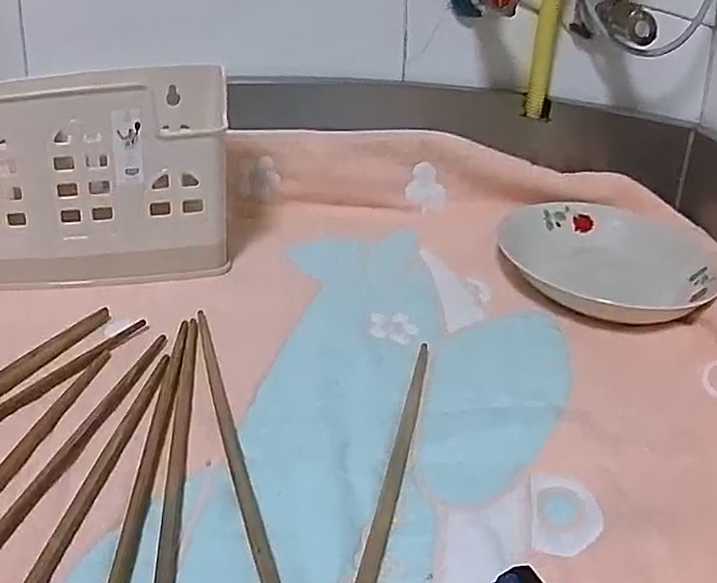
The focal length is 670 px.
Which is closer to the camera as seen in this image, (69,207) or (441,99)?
(69,207)

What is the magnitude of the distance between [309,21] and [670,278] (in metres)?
0.360

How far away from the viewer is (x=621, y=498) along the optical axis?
0.301 m

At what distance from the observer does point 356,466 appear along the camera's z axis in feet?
1.008

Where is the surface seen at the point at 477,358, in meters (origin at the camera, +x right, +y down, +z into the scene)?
(0.073, 0.039, 0.400)

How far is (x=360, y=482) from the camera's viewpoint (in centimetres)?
29.9

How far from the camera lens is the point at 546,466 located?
0.319 m

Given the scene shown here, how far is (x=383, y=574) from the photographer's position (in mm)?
252

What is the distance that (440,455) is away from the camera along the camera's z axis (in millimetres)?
320

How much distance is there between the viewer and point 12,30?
49.3 centimetres

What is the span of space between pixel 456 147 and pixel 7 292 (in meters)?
0.385

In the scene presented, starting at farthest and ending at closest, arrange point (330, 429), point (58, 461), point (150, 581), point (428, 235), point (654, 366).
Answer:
point (428, 235) → point (654, 366) → point (330, 429) → point (58, 461) → point (150, 581)

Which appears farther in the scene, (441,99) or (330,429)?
(441,99)

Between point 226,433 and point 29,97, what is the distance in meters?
0.246

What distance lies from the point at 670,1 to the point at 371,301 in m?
0.438

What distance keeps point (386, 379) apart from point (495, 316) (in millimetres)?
112

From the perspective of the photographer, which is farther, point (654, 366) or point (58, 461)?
point (654, 366)

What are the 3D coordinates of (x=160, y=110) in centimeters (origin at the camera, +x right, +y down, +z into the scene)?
(-13.6, -13.3, 45.2)

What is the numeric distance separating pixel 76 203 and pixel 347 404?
22.6cm

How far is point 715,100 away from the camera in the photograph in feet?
1.952

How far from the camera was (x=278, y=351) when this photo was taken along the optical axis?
390mm

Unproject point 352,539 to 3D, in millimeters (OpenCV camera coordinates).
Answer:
(0, 103, 267)

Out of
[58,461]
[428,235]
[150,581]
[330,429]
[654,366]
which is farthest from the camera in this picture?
[428,235]
